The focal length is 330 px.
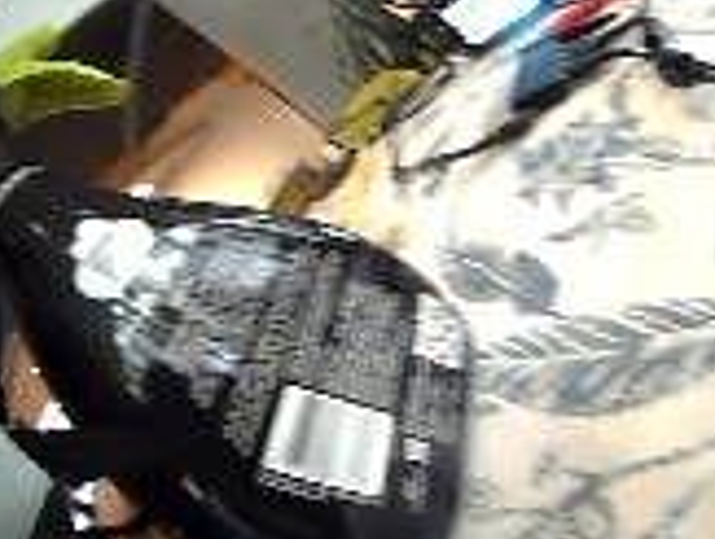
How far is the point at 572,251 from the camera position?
0.344 ft

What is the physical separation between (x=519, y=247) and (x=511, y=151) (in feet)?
0.274

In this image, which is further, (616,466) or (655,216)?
(655,216)

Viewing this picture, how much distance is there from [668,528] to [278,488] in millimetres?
93

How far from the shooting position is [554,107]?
0.548ft

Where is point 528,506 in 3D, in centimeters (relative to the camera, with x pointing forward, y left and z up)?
(7.2, -4.5, -6.9)

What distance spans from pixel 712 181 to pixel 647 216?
26mm

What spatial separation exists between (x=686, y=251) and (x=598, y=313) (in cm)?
3.4

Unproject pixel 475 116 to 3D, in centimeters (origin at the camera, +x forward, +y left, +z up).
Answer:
(26.6, -9.4, 13.8)

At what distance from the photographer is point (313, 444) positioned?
3.14 inches

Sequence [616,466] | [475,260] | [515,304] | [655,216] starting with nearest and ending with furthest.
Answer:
[616,466], [655,216], [515,304], [475,260]

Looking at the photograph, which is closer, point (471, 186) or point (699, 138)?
point (699, 138)

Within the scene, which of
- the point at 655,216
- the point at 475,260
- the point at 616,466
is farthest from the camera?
the point at 475,260

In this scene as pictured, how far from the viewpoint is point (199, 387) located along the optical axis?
0.262ft

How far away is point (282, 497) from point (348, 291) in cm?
6.2

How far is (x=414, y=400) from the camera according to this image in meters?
0.096

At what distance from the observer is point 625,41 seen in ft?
0.454

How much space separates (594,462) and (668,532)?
0.028m

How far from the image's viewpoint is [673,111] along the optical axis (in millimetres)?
88

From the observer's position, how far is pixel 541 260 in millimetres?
117

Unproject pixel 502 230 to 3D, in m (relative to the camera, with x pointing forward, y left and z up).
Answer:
(0.151, -0.069, 0.021)

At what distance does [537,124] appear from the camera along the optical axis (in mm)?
174

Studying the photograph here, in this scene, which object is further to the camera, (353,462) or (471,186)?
(471,186)
